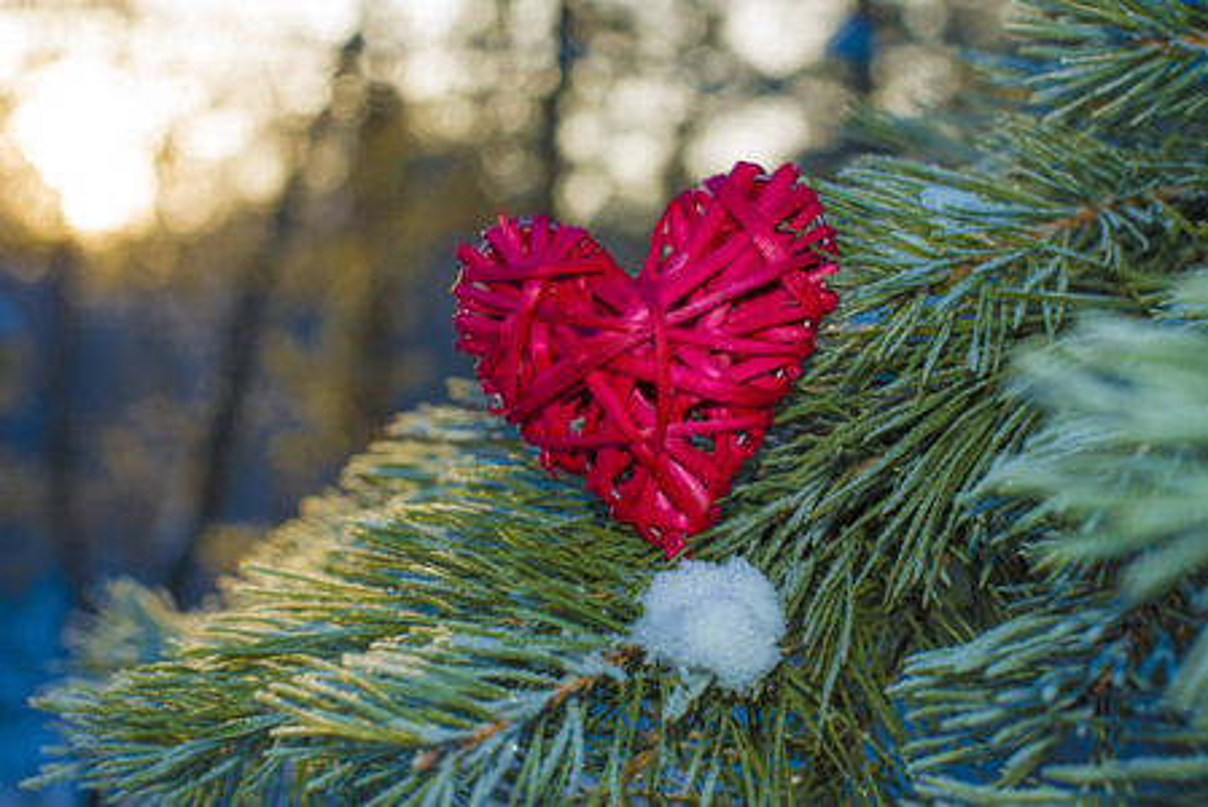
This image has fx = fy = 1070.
* **gripper opening for the snow clump at (714, 622) (meters):** 0.029
* **gripper opening for the red wicker heart (meters):** 0.080
* **range to the snow clump at (714, 622) (meters):** 0.204
